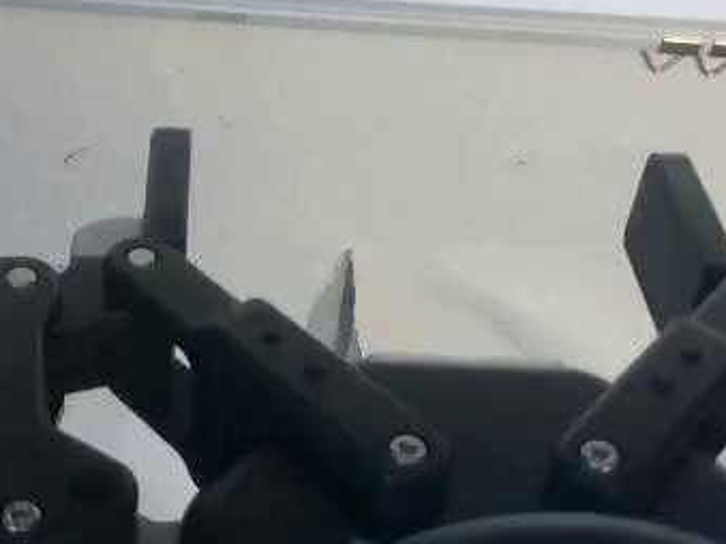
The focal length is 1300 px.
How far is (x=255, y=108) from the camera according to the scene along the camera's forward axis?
2.066 ft

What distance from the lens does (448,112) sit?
2.093 feet

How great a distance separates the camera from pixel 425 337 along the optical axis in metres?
0.742

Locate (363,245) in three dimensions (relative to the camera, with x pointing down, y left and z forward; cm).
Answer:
(-1.4, 0.0, 69.4)

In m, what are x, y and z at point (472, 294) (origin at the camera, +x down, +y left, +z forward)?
(0.013, -0.060, 0.722)

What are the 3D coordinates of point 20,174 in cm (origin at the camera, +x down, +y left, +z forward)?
(-4.9, 17.2, 64.9)

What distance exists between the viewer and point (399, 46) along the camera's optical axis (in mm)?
611

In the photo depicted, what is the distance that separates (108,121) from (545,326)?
0.273 meters

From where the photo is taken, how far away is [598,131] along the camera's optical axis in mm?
651

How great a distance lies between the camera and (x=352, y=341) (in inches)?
27.69

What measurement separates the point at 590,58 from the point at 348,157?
0.123 meters

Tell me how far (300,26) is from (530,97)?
0.381 feet

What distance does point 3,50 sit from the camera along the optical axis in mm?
599

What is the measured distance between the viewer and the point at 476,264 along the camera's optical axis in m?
0.708

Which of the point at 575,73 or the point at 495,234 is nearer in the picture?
the point at 575,73

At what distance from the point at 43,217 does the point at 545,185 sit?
10.13 inches

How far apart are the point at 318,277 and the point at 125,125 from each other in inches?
5.50

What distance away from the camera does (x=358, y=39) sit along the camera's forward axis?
1.994 feet

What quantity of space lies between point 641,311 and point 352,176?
18.9 cm

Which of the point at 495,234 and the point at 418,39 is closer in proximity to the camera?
the point at 418,39

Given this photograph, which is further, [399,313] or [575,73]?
[399,313]
